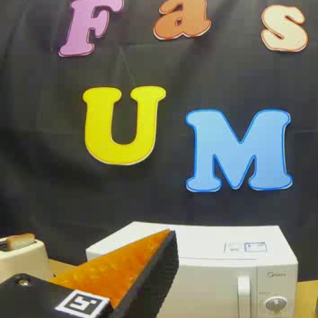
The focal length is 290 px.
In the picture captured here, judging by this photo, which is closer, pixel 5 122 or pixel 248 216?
pixel 248 216

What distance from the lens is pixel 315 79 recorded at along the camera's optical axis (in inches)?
34.27

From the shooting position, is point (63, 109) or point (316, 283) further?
point (63, 109)

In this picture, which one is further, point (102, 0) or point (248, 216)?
point (102, 0)

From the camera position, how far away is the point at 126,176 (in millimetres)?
1009

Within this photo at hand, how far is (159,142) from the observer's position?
992 mm

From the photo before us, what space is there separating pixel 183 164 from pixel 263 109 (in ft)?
1.103

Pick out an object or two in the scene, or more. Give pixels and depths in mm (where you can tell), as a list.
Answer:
- cream toaster [9, 258]
- vertical handle [242, 305]: 465 mm

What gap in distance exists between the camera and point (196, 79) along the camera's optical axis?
0.977m

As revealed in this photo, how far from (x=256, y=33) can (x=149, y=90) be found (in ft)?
1.502

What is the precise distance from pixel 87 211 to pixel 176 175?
1.164 ft

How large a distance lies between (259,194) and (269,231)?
0.281 m

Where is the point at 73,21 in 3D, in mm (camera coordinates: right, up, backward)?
(-410, 632, -1109)

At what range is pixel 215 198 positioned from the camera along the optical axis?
0.941 metres

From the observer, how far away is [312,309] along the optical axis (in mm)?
565

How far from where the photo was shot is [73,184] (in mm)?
1036

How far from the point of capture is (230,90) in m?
0.944

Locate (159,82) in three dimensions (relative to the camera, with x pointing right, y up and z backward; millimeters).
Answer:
(-6, 306, -1010)
